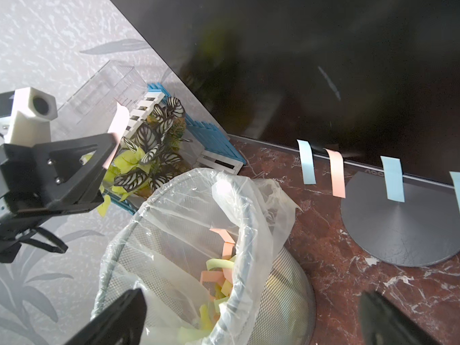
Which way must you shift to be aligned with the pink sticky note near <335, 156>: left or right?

right

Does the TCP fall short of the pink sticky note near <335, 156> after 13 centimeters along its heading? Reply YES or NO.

YES

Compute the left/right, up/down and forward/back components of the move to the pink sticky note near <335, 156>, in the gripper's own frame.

11.5 centimeters right; 3.8 centimeters down; 22.5 centimeters forward

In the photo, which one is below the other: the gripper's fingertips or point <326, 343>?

point <326, 343>

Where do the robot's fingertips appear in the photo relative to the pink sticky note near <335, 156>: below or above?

below

